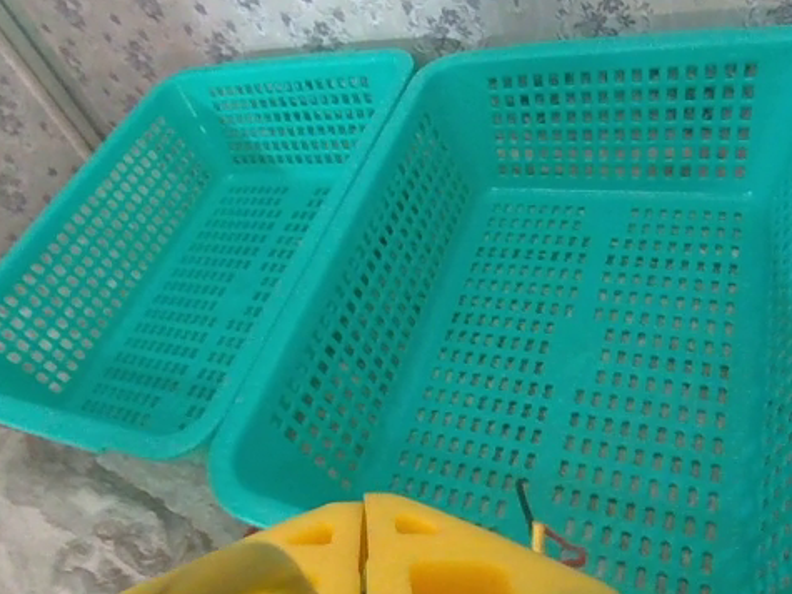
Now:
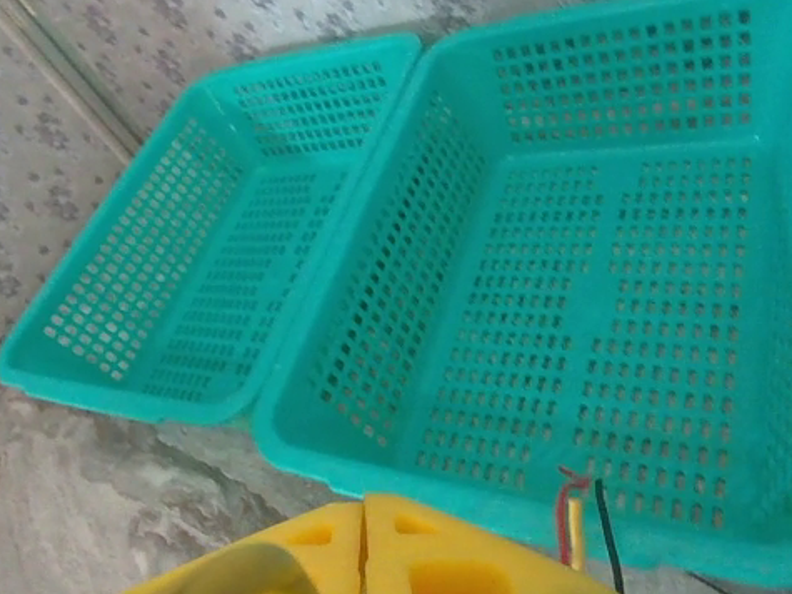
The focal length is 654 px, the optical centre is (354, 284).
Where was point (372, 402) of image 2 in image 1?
[339, 442]
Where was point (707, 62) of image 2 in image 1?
[708, 112]
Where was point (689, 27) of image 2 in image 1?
[693, 74]
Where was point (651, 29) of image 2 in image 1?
[654, 72]
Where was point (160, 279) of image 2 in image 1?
[112, 285]
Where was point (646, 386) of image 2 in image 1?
[631, 445]
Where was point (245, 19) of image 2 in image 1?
[228, 17]
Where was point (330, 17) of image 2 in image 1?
[319, 25]
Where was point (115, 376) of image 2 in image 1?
[54, 388]
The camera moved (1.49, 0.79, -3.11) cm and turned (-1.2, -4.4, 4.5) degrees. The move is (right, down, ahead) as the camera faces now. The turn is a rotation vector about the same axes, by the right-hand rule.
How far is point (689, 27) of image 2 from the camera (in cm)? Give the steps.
Match in image 1: (693, 74)
Lens distortion: small
Corrected for the turn = (693, 74) rotated by (1.2, 4.4, -4.5) degrees = (743, 20)
Shift in x = 743 - 689 = 54 px
Pixels from centre = 743 - 354 = 389 px
Depth = (focal length * move right - pixels from centre * move ahead) / shift = (654 * 1.49 - 389 * (-3.11)) / 54 = (974.46 - (-1209.79)) / 54 = 2184.25 / 54 = 40.4 cm
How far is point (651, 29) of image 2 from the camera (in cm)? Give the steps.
Match in image 1: (654, 72)
Lens distortion: small
Corrected for the turn = (654, 72) rotated by (1.2, 4.4, -4.5) degrees = (700, 22)
Shift in x = 700 - 651 = 49 px
Pixels from centre = 700 - 354 = 346 px
Depth = (focal length * move right - pixels from centre * move ahead) / shift = (654 * 1.49 - 346 * (-3.11)) / 49 = (974.46 - (-1076.06)) / 49 = 2050.52 / 49 = 41.8 cm
